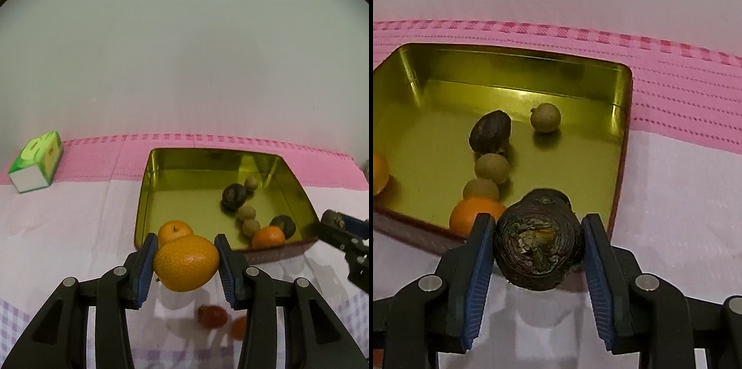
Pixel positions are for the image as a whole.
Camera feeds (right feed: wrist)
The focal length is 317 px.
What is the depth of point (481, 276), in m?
0.087
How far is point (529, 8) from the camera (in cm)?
38.3
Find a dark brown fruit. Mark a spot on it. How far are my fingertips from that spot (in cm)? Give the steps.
Where the fingertips would meet: at (540, 227), depth ~ 12.9 cm
Dark brown fruit: at (538, 238), depth ~ 10.0 cm
Forward = object depth - fingertip depth = 10.0 - 12.9 = -2.9 cm
Right of the fingertips ~ -0.1 cm
Down from the fingertips ~ -0.4 cm
Distance = sqrt(forward**2 + right**2 + down**2) = sqrt((-2.9)**2 + (-0.1)**2 + (-0.4)**2) = 2.9 cm
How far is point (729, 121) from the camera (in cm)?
26.7
